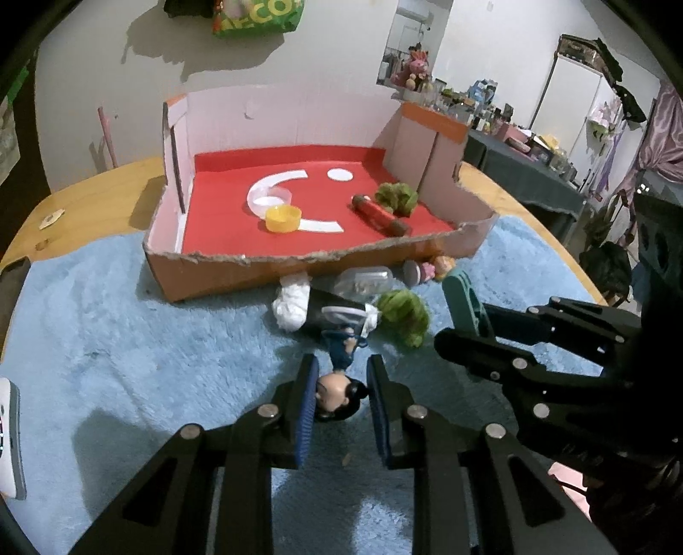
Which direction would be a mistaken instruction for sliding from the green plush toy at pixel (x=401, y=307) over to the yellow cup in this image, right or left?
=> Right
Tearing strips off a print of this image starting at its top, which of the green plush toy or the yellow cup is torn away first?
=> The yellow cup
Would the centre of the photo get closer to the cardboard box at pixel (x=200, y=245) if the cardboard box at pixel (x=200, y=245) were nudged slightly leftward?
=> No
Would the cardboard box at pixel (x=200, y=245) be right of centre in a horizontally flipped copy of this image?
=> Yes
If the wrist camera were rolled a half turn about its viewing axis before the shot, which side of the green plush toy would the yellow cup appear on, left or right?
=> Right
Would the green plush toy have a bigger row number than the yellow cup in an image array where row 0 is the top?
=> Yes
